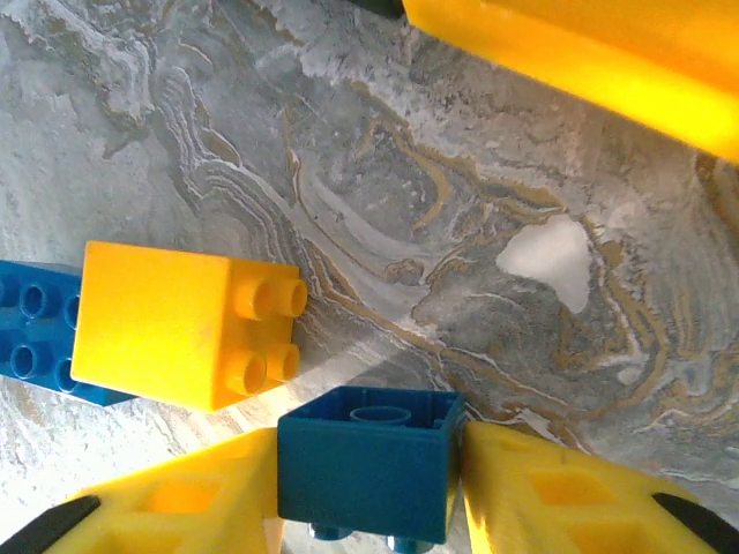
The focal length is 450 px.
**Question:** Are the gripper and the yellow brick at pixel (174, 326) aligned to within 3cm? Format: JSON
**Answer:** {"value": false}

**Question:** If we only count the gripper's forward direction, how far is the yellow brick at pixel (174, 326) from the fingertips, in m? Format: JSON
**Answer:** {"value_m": 0.011}

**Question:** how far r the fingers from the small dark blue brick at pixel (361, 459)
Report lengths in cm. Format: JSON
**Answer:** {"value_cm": 1.6}

